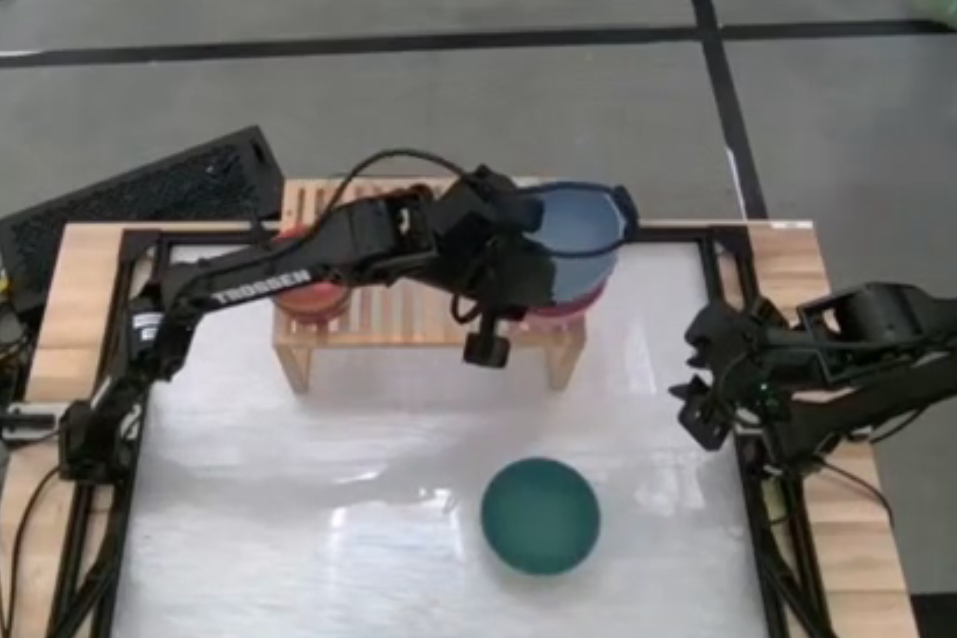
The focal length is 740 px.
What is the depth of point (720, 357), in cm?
67.6
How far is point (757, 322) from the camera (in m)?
0.79
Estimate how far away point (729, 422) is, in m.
0.75
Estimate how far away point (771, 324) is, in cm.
79.4
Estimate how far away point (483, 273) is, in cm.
74.0
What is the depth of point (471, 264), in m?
0.73
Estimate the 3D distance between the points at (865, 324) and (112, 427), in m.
0.80
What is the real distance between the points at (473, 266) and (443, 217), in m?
0.08
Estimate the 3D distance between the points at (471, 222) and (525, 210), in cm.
12.7
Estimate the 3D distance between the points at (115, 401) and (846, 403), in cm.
83.9
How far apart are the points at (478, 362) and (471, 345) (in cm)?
2.2
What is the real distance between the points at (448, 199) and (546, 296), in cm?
14.3
